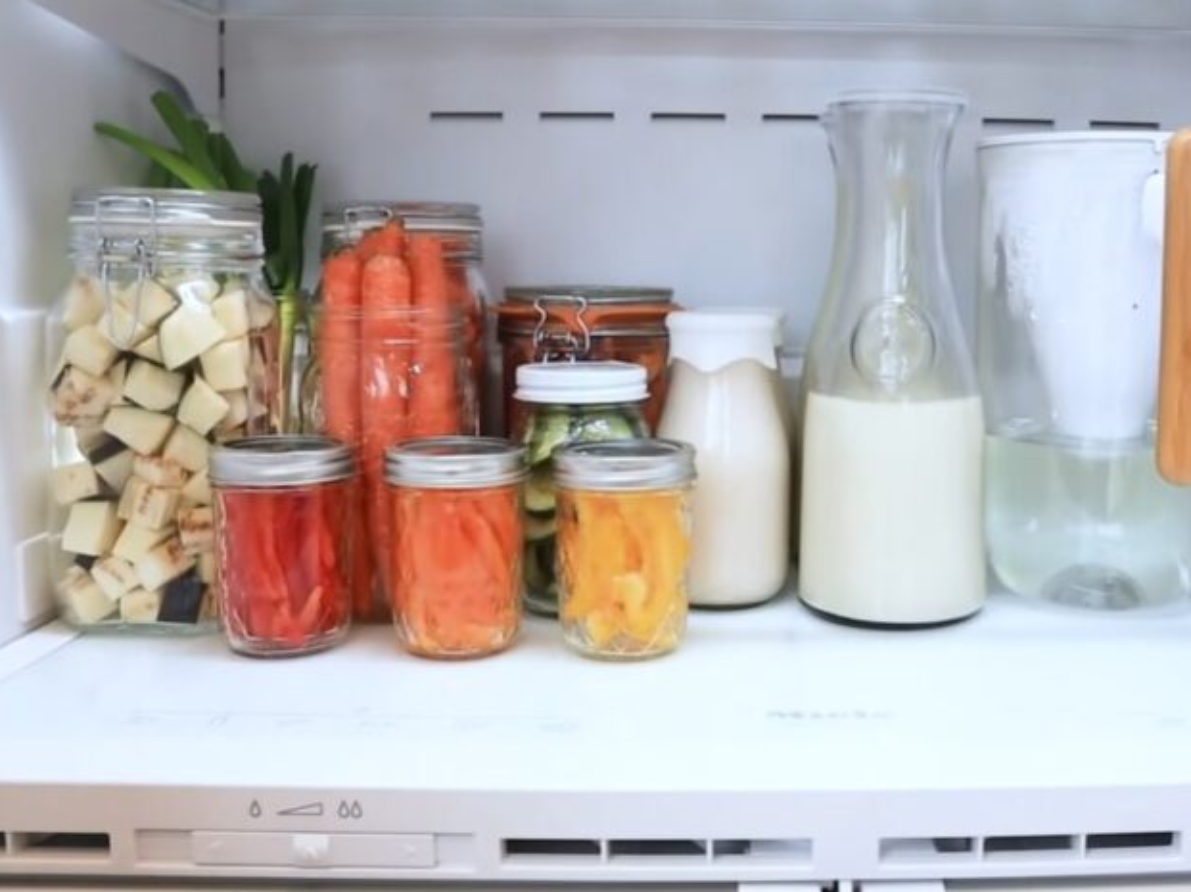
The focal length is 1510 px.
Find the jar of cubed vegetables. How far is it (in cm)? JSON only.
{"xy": [150, 398], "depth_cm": 74.2}
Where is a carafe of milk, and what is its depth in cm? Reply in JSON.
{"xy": [890, 384], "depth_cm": 76.6}
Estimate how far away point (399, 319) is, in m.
0.775
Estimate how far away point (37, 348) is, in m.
0.758
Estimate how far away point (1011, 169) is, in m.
0.794
